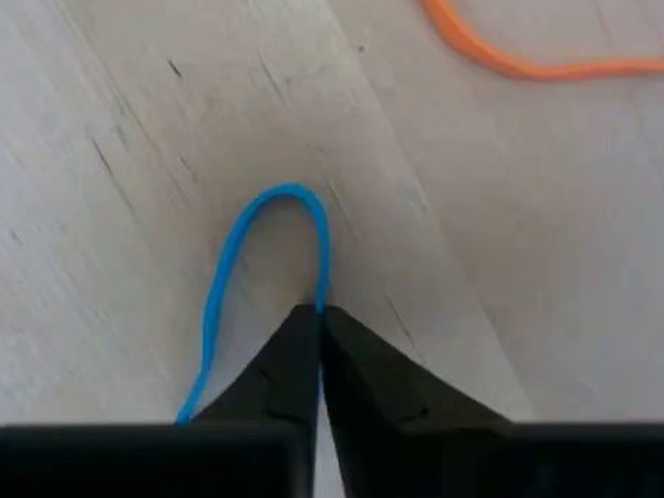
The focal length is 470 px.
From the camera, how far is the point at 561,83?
9.7 cm

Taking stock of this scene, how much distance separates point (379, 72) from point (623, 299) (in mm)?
73

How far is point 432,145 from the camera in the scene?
9.7 cm

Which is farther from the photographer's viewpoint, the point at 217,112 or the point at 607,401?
the point at 607,401

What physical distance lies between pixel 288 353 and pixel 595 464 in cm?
4.9

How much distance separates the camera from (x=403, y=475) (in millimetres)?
62

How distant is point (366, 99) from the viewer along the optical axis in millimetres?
94

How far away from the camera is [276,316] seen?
0.336 ft

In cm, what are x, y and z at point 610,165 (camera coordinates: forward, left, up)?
(10.2, -5.7, 1.7)

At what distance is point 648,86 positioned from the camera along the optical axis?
0.099 m

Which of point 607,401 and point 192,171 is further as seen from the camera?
point 607,401

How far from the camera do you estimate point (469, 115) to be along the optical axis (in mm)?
97

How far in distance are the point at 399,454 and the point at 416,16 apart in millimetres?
77

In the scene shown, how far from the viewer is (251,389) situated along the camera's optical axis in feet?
0.213

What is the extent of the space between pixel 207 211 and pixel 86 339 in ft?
0.133

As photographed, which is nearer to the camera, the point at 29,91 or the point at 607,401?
the point at 29,91

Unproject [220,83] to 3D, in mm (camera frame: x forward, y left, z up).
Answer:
(90, 22, 33)

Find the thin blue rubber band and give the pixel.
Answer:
(251, 264)
